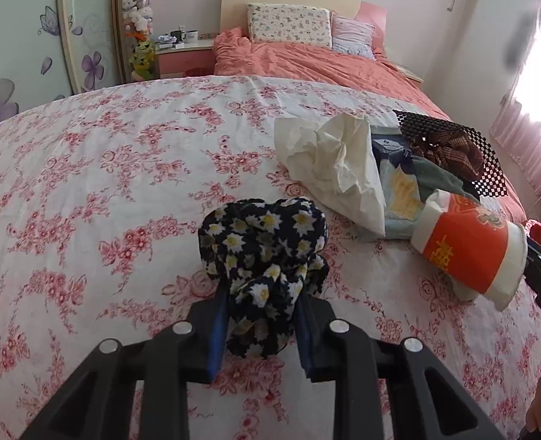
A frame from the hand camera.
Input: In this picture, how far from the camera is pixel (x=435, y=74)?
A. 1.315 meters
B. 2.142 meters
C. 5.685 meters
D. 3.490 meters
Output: B.
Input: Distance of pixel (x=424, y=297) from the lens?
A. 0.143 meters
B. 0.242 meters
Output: A.
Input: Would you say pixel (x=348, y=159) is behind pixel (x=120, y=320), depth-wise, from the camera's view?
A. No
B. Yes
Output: B.
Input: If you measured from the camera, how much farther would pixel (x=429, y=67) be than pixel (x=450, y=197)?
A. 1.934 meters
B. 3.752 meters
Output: A.
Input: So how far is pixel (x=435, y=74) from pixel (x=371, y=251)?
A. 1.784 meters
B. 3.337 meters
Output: B.
